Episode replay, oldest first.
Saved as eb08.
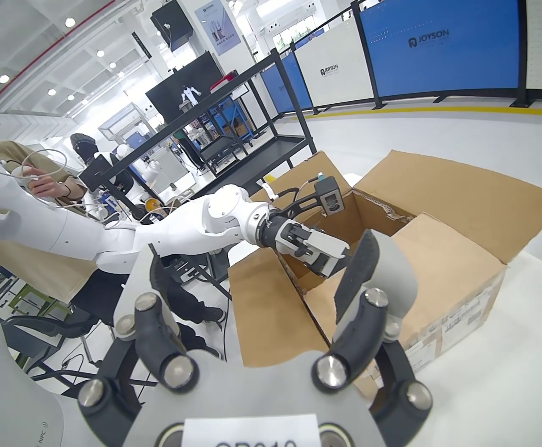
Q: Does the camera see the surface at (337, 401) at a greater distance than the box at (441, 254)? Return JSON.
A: {"value": false}
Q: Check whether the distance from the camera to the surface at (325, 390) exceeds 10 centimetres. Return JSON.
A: {"value": false}
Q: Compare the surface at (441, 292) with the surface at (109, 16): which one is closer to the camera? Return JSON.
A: {"value": "surface at (441, 292)"}
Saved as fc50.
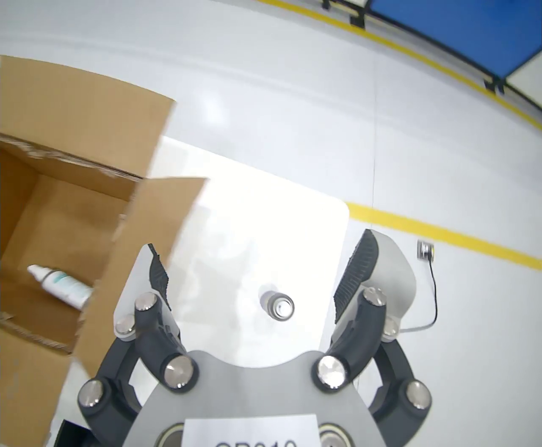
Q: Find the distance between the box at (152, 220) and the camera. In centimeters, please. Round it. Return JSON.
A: {"value_cm": 23}
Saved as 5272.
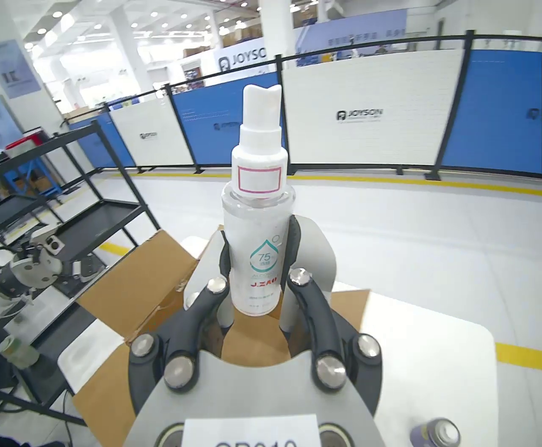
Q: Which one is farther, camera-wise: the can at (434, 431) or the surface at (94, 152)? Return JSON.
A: {"value": "surface at (94, 152)"}
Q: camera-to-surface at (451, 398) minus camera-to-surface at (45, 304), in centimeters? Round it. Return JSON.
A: {"value_cm": -107}
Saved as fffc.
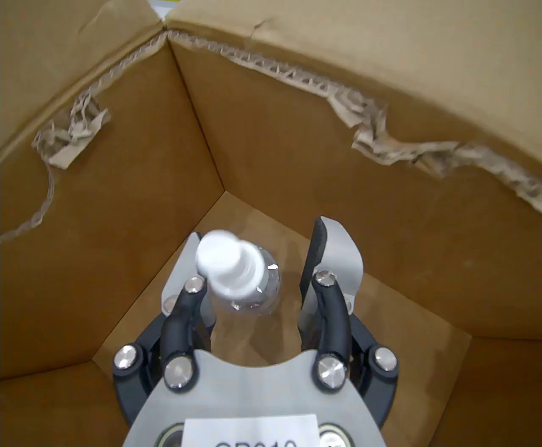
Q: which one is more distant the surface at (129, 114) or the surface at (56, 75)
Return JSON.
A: {"value": "surface at (129, 114)"}
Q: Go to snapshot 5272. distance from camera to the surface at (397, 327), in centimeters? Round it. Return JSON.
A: {"value_cm": 46}
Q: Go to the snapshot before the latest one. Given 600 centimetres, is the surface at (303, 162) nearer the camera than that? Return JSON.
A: {"value": true}
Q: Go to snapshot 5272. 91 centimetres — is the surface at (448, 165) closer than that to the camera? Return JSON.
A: {"value": false}
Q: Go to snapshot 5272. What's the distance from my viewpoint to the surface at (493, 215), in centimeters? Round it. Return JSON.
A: {"value_cm": 145}
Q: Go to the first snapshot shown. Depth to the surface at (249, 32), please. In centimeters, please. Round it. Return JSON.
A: {"value_cm": 387}
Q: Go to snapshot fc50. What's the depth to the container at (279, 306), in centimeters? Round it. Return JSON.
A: {"value_cm": 33}
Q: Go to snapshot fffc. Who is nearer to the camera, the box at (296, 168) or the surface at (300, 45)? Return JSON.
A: {"value": "surface at (300, 45)"}
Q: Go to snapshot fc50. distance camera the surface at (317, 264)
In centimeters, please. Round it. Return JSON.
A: {"value_cm": 44}
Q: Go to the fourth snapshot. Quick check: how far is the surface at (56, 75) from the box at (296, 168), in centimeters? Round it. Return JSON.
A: {"value_cm": 13}
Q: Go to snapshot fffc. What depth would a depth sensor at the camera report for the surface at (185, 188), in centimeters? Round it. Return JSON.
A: {"value_cm": 18}
